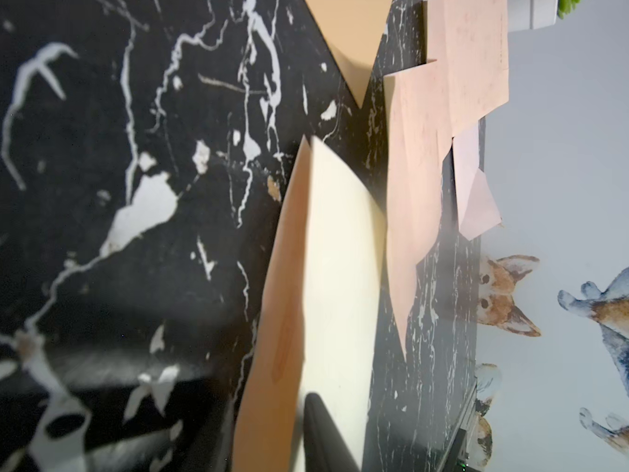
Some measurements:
From the lens, point (47, 285) is about 0.053 m away.
Of the two, point (134, 299) and point (222, 300), the one nearest the camera is point (134, 299).
The estimated depth of point (559, 229) from the camera is 0.650 m.
Measured point to point, point (134, 299) and point (222, 300) are 0.028 m apart.
Between point (512, 145) and point (559, 229), the distance is 0.173 m.
